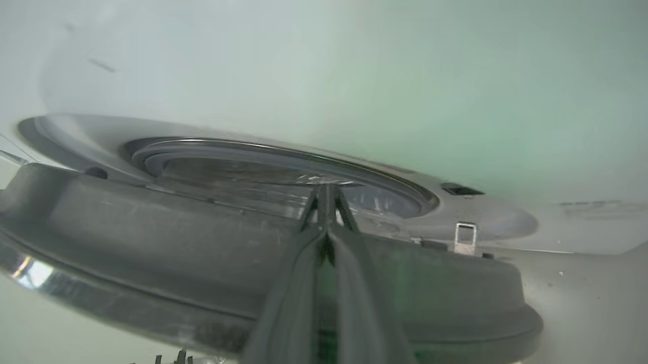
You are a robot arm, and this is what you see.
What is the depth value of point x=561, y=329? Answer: approx. 43.7 cm
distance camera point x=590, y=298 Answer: approx. 42.5 cm
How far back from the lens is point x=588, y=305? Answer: approx. 42.4 cm
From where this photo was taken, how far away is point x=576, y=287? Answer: approx. 44.1 cm
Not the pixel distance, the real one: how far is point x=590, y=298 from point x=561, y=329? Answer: approx. 7.7 cm
